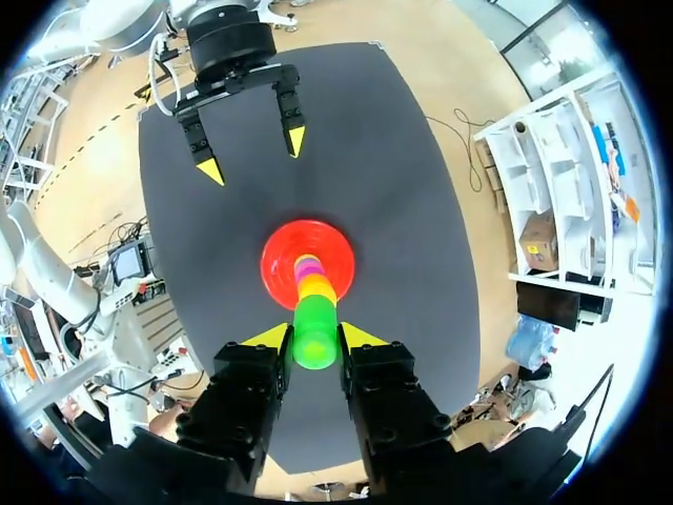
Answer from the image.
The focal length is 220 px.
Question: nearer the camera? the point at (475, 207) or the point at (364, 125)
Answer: the point at (364, 125)

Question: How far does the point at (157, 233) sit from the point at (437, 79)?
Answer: 75.1 inches

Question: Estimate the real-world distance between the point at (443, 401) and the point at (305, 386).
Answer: 16.9 inches

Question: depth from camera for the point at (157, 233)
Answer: 14.7 inches

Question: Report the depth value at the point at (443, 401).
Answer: 18.6 inches

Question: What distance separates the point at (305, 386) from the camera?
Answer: 16.6 inches

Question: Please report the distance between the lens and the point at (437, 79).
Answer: 45.8 inches

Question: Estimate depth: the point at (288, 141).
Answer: 9.2 inches

